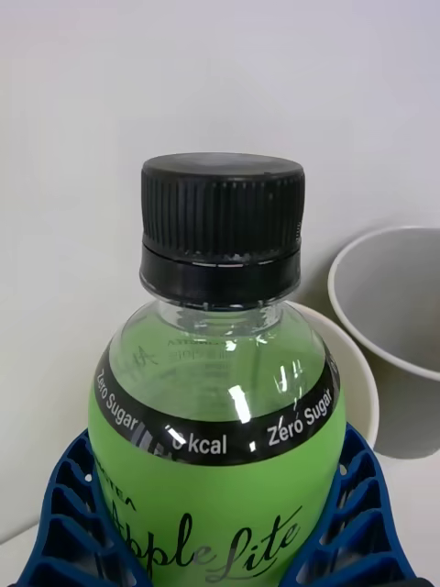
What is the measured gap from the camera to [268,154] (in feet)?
1.01

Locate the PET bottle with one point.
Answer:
(215, 404)

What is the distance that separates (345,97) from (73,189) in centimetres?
24.1

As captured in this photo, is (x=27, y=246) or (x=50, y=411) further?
(x=50, y=411)

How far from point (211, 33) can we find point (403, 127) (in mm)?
225

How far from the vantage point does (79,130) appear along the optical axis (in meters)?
0.23

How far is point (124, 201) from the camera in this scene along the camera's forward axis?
271 mm

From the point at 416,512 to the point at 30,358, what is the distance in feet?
1.46

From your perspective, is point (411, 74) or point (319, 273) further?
point (319, 273)

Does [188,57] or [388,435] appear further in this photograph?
[388,435]

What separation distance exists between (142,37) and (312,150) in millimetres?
171

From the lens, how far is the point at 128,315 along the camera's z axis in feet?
1.09

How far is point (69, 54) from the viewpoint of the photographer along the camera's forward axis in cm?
20.9

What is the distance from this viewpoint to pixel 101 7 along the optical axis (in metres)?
0.21

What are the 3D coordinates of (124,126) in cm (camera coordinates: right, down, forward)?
(-6.4, -11.5, 24.3)

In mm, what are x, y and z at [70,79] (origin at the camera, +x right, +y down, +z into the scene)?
(-90, -130, 215)

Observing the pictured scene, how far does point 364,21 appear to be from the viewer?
0.28 metres

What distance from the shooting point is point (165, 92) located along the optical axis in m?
0.24
